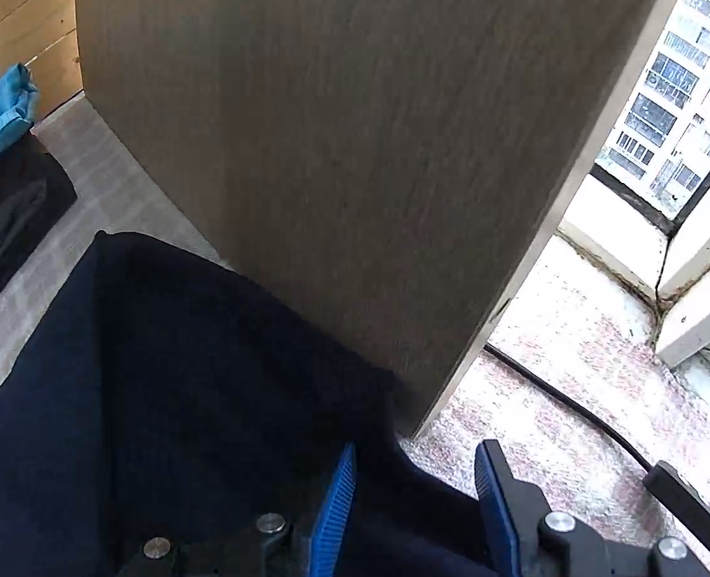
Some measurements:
Q1. What distance is the spot at pixel column 606, row 334 from the camera at?
[1] 96 millimetres
[2] 150 millimetres
A1. 2

Q2. What distance is the spot at pixel column 659, row 252 from the camera at?
[1] 164 millimetres
[2] 243 millimetres
[3] 362 millimetres
[4] 110 millimetres
A2. 1

Q3. What distance is the spot at pixel column 106, row 325 from the camera at?
[1] 160 millimetres
[2] 51 millimetres
[3] 28 millimetres
[4] 90 millimetres
A3. 1

